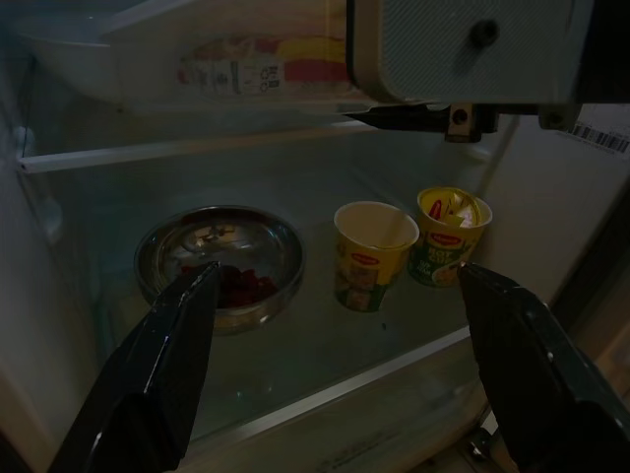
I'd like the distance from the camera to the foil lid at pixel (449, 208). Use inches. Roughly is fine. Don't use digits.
Eighteen inches

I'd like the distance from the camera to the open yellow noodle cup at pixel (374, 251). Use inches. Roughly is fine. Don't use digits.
Fifteen inches

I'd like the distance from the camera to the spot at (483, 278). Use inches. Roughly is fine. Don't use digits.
Four inches

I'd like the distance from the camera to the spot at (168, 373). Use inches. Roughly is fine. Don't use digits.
Three inches

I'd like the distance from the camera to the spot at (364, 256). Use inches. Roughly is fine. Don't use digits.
Fifteen inches

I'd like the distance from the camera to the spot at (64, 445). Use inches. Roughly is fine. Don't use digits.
Two inches

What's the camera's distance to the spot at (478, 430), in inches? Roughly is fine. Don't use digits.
Twenty-three inches

